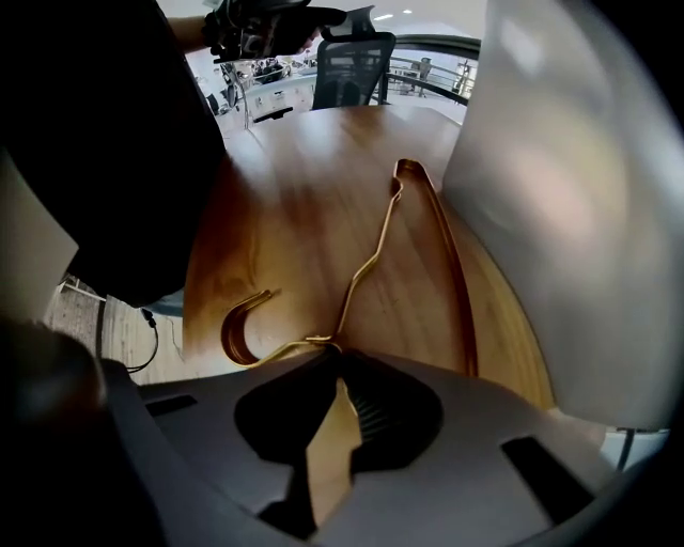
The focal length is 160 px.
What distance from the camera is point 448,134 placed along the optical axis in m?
0.247

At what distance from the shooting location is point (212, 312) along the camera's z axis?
0.408 ft
